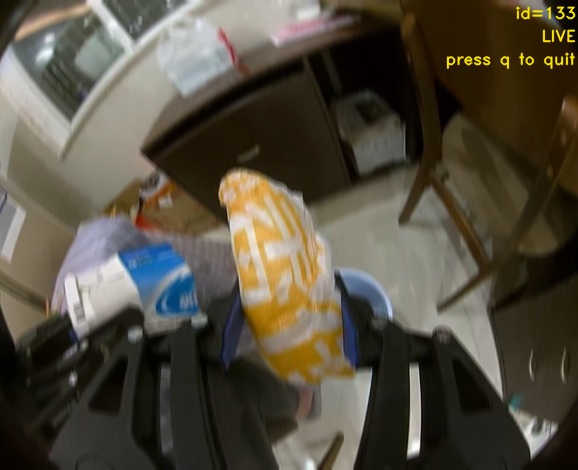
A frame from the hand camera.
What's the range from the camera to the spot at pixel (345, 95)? 0.918 metres
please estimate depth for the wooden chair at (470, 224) 0.395 metres
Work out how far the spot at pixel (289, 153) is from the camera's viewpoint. 0.712 metres
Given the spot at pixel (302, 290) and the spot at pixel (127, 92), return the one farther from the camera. the spot at pixel (127, 92)
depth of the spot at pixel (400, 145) 0.782 metres
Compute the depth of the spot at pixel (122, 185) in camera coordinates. 1.114 metres
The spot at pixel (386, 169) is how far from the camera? 0.892 metres
